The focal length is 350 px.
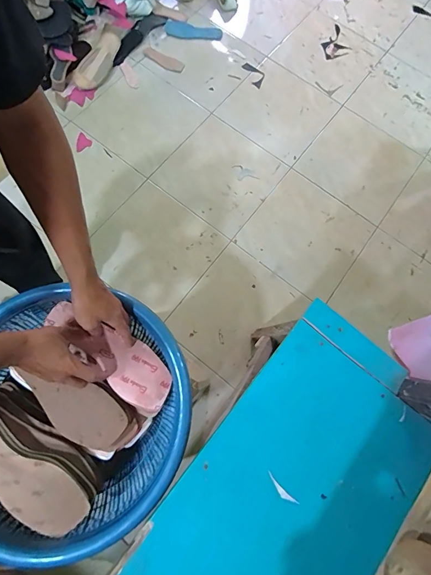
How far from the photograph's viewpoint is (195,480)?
51.7 cm

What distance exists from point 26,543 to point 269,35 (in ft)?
6.152

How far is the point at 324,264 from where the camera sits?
1251mm

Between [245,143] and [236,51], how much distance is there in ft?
1.460

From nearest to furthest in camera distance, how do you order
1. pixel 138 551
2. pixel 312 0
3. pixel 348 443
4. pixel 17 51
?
pixel 17 51 → pixel 138 551 → pixel 348 443 → pixel 312 0

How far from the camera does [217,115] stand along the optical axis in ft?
4.430

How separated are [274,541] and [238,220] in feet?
3.145

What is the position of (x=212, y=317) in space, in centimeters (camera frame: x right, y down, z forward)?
(-1.0, 9.6, 116.6)

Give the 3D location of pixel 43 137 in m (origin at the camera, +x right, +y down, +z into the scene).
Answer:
(-0.185, -0.162, 0.358)

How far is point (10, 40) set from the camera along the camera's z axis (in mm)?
275

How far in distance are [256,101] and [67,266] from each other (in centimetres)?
123.5

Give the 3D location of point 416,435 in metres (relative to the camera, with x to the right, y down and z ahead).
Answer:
(0.305, 0.223, 0.552)

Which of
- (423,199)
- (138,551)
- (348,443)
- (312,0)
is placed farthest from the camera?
(312,0)

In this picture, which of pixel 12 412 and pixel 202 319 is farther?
pixel 202 319

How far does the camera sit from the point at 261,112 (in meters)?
1.361

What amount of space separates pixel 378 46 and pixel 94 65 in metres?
1.201

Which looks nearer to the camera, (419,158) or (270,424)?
(270,424)

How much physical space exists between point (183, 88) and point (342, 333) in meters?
1.252

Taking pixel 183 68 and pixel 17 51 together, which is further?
pixel 183 68

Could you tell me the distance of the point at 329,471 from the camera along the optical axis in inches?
21.14

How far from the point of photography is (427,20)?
148.4cm

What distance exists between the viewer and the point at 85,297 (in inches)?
19.25

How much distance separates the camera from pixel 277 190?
50.29 inches
